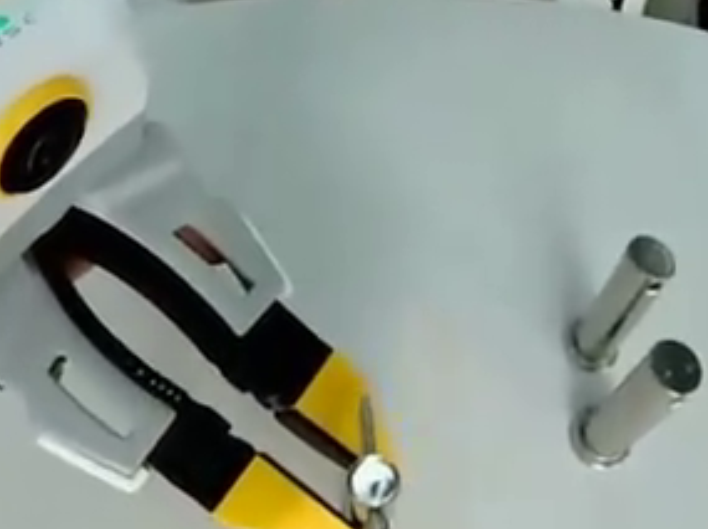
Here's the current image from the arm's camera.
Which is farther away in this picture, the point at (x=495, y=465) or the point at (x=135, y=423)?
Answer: the point at (x=495, y=465)
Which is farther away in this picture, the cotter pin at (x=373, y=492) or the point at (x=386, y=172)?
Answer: the point at (x=386, y=172)
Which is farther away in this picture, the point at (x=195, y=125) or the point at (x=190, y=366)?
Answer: the point at (x=195, y=125)
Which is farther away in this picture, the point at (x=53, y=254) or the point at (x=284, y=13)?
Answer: the point at (x=284, y=13)
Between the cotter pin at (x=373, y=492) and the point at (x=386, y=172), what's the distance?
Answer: 19.1 centimeters
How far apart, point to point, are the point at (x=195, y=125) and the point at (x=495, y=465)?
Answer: 25.7 centimeters
